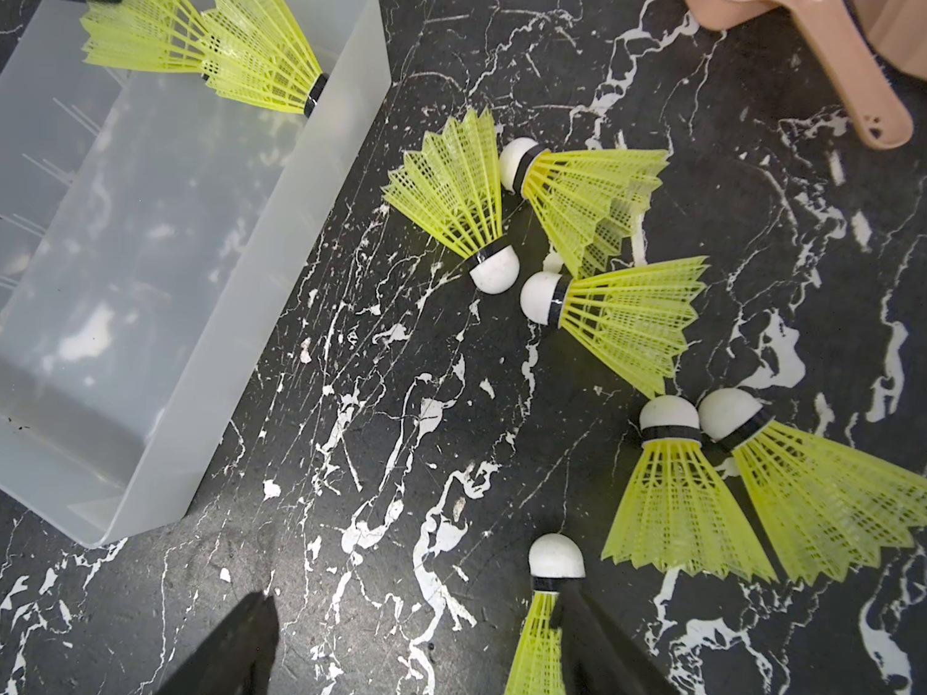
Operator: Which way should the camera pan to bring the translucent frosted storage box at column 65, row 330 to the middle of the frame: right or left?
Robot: Left
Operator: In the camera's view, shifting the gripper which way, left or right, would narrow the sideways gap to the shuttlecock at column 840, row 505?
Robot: Right
